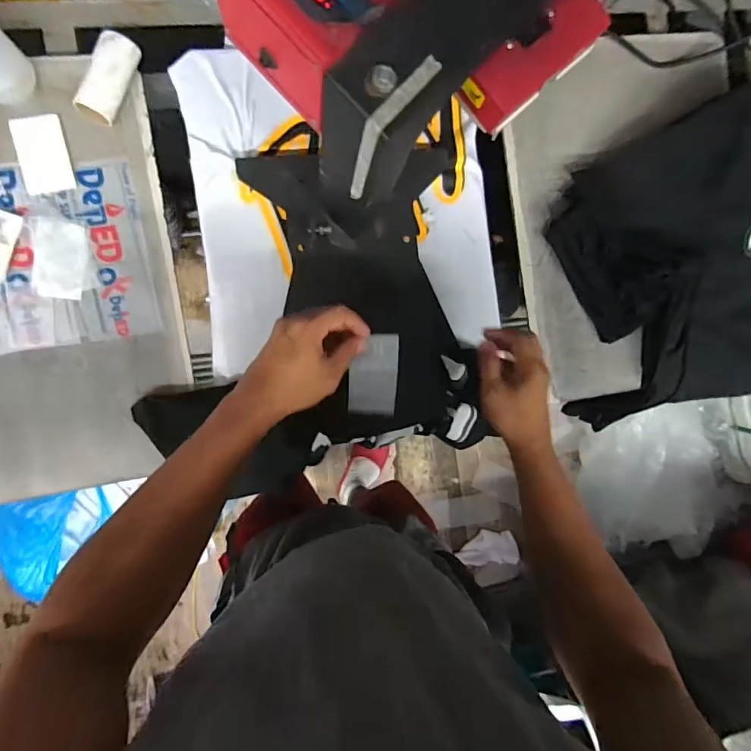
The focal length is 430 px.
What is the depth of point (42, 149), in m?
0.56
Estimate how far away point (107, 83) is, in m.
0.54
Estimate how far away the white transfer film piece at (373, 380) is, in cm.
46.9
